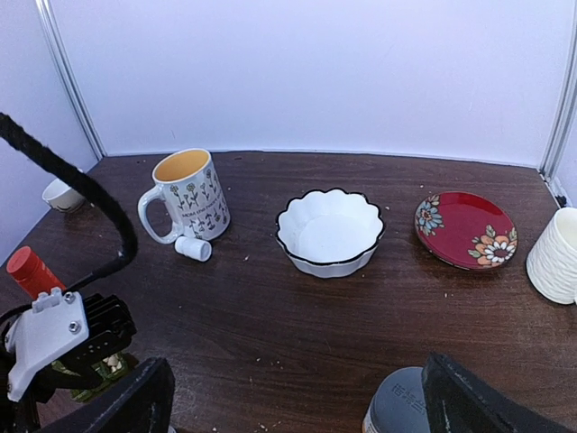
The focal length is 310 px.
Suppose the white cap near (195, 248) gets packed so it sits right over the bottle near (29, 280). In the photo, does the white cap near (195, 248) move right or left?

left

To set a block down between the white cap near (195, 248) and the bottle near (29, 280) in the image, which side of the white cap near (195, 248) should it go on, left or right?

left

